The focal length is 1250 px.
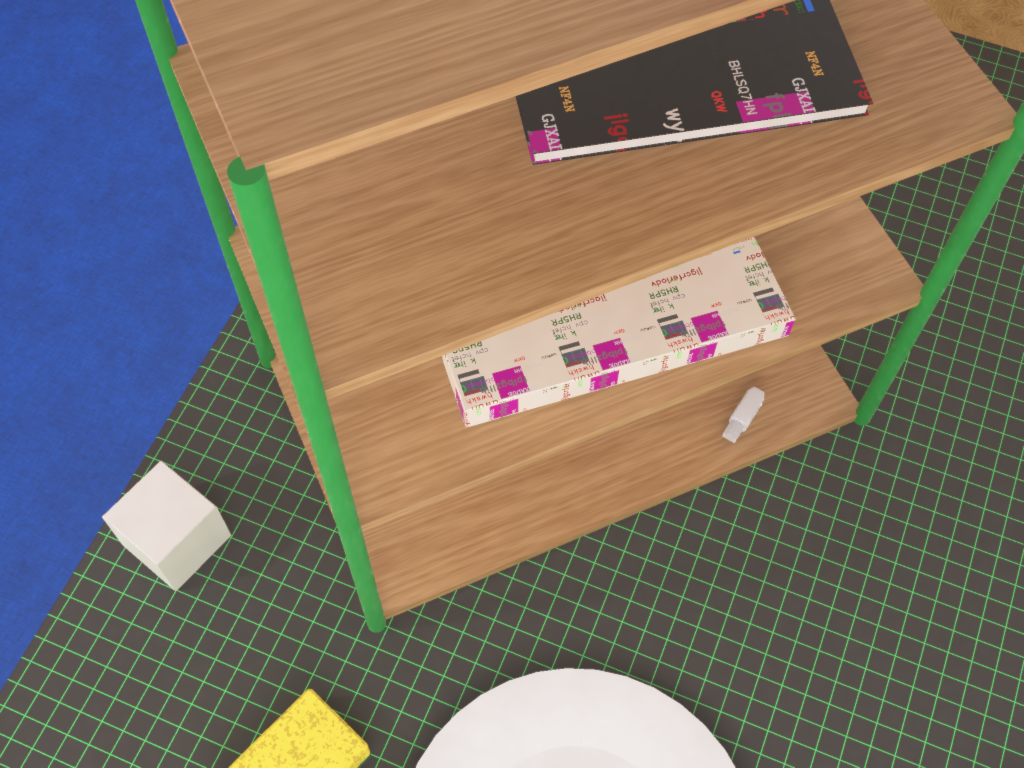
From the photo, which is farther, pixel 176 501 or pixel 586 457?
pixel 586 457

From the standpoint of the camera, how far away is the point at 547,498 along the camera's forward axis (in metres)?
1.00

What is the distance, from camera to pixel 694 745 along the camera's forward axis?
0.91 metres

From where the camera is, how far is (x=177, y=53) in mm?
744

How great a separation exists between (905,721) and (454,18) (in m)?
0.66

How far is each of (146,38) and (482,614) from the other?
1747 millimetres

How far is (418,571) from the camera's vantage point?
0.97 metres

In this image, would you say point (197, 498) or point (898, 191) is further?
point (898, 191)

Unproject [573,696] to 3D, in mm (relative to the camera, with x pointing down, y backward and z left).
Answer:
(231, -927, -46)

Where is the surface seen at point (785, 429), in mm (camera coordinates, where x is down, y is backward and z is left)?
(38, -1036, -226)

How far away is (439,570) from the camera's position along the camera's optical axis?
3.201 ft

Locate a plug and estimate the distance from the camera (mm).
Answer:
(744,413), 1026 mm

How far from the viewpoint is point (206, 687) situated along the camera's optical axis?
3.087 feet

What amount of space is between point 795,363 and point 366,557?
432 mm

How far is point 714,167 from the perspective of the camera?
706mm

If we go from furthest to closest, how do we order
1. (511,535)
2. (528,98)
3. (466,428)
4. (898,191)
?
(898,191) → (511,535) → (466,428) → (528,98)

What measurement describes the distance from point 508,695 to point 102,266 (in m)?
1.44

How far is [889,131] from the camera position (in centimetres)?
71.9
